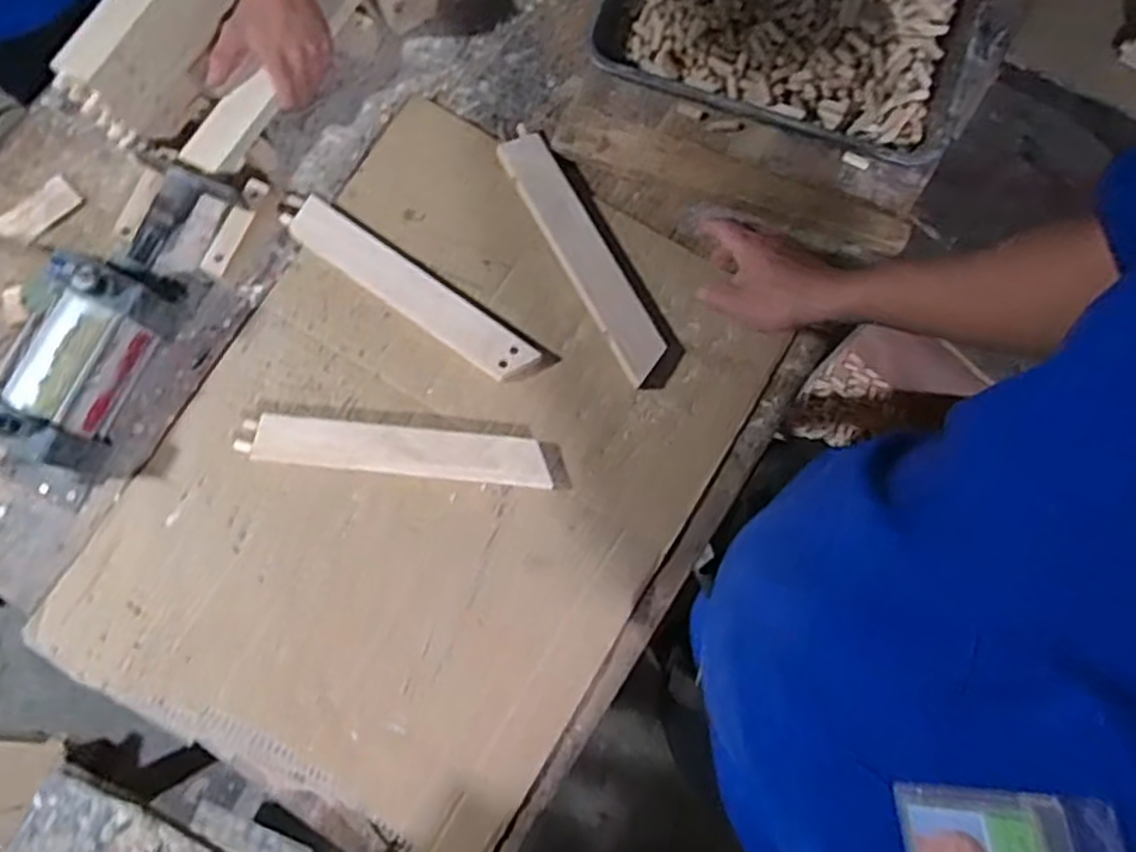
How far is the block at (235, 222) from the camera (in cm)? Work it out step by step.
Endpoints: (261, 181), (207, 275)
Physical span ≈ 11.2 cm
Span in the image = √((261 − 207)² + (275 − 181)²) = 108 px
Focal length ≈ 790 px
Depth = focal length × physical span / span in the image = 790 × 11.2 / 108 = 81.9 cm
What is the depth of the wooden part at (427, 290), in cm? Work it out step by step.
Endpoints: (297, 208), (537, 371)
Physical span ≈ 29.2 cm
Span in the image = √((537 − 297)² + (371 − 208)²) = 290 px
Depth = focal length × physical span / span in the image = 790 × 29.2 / 290 = 79.5 cm
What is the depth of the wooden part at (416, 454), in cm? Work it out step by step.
Endpoints: (237, 435), (558, 465)
Physical span ≈ 31.3 cm
Span in the image = √((558 − 237)² + (465 − 435)²) = 322 px
Depth = focal length × physical span / span in the image = 790 × 31.3 / 322 = 76.8 cm
